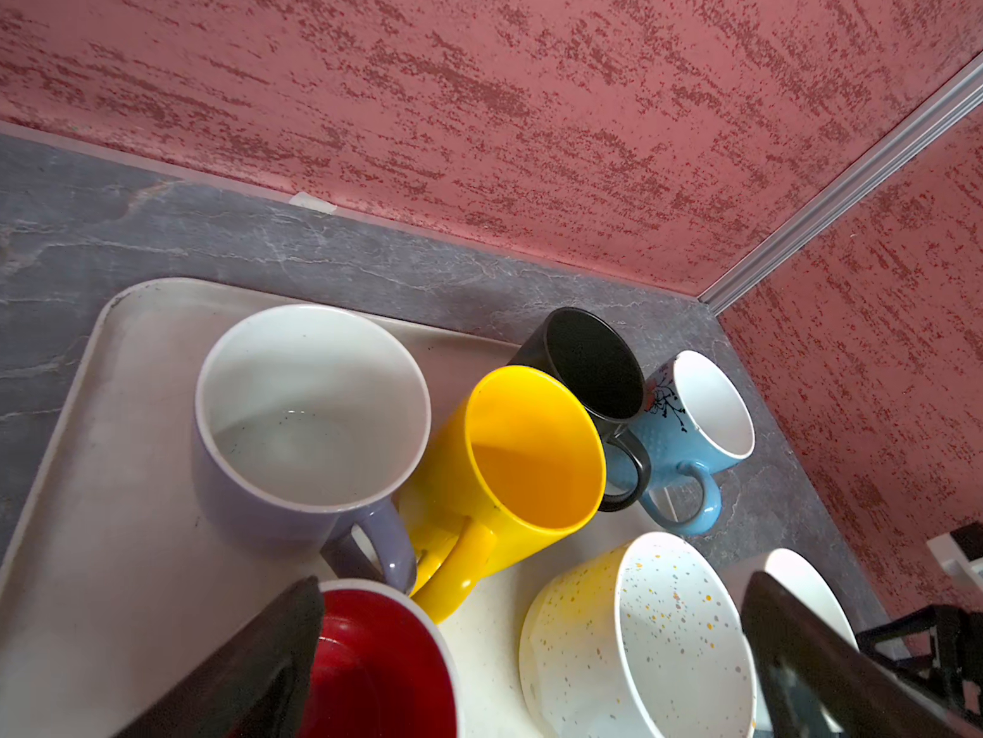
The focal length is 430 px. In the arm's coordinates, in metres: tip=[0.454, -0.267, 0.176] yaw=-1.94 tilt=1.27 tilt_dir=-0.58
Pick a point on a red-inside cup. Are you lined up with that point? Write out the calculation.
Red-inside cup: at (382, 678)
Where the gripper would land, going straight down: (345, 689)
Gap right in the image: about 0.012 m
Gap up in the image: about 0.003 m
Image right, in the arm's axes = (cos(yaw), sin(yaw)) = (cos(-1.94), sin(-1.94)) = (-0.361, -0.933)
Image up, in the arm's axes = (-sin(yaw), cos(yaw)) = (0.933, -0.361)
Move = gap right * image right + gap up * image up = 0.012 * (-0.361, -0.933) + 0.003 * (0.933, -0.361) = (-0.002, -0.012) m
Goal = tip + move = (0.454, -0.267) + (-0.002, -0.012) = (0.452, -0.279) m
Distance to move = sqrt((-0.002)^2 + (-0.012)^2) = 0.012 m
Lined up (within 0.02 m)? 0.012 < 0.02, so yes
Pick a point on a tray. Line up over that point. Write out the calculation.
Tray: at (121, 593)
Where the gripper would land, going straight down: (345, 689)
Gap right in the image: about -0.093 m
Gap up in the image: about 0.026 m
Image right, in the arm's axes = (cos(yaw), sin(yaw)) = (cos(-1.94), sin(-1.94)) = (-0.361, -0.933)
Image up, in the arm's axes = (-sin(yaw), cos(yaw)) = (0.933, -0.361)
Move = gap right * image right + gap up * image up = -0.093 * (-0.361, -0.933) + 0.026 * (0.933, -0.361) = (0.058, 0.077) m
Goal = tip + move = (0.454, -0.267) + (0.058, 0.077) = (0.512, -0.190) m
Distance to move = sqrt(0.058^2 + 0.077^2) = 0.096 m
Lined up already (within 0.02 m)? 0.096 >= 0.02, so no
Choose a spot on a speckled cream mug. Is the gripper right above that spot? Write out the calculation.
Speckled cream mug: at (678, 662)
Where the gripper would land, going straight down: (345, 689)
Gap right in the image: about 0.167 m
Gap up in the image: about 0.015 m
Image right, in the arm's axes = (cos(yaw), sin(yaw)) = (cos(-1.94), sin(-1.94)) = (-0.361, -0.933)
Image up, in the arm's axes = (-sin(yaw), cos(yaw)) = (0.933, -0.361)
Move = gap right * image right + gap up * image up = 0.167 * (-0.361, -0.933) + 0.015 * (0.933, -0.361) = (-0.046, -0.161) m
Goal = tip + move = (0.454, -0.267) + (-0.046, -0.161) = (0.408, -0.428) m
Distance to move = sqrt((-0.046)^2 + (-0.161)^2) = 0.167 m
Lined up (within 0.02 m)? 0.167 >= 0.02, so no
